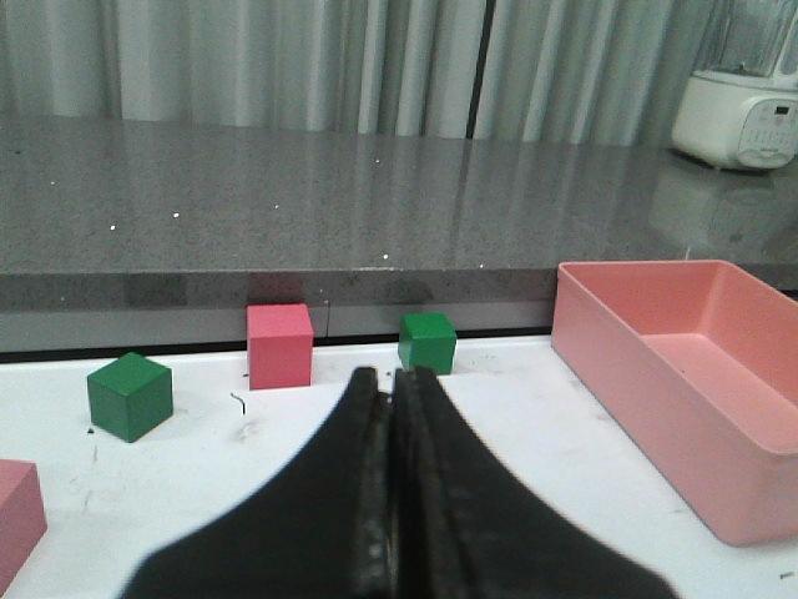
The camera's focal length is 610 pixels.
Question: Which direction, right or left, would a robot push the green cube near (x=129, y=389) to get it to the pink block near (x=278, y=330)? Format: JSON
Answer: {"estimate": "right"}

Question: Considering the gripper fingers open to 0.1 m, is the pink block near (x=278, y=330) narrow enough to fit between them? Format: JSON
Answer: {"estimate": true}

